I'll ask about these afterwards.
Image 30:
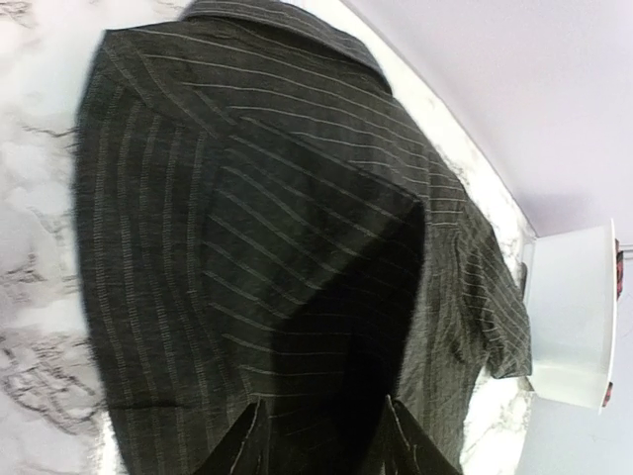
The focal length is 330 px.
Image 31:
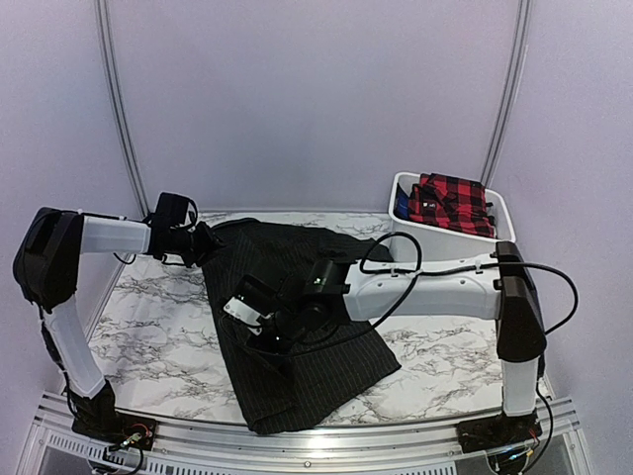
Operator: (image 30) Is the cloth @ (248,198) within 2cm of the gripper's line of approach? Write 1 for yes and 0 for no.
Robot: 0
